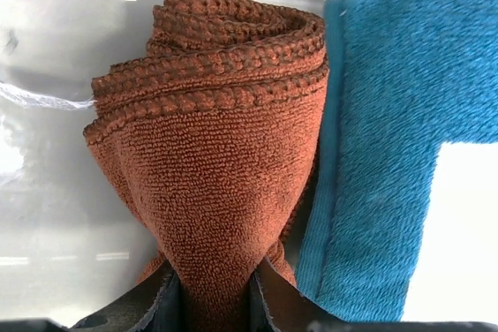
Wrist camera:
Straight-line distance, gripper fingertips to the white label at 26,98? 3.6 inches
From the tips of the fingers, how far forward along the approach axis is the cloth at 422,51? 1.0 inches
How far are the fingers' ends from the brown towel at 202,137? 2.7 inches
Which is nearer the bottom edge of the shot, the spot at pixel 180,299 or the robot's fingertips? The spot at pixel 180,299
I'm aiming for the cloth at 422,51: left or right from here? Right
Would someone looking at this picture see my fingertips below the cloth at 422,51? Yes
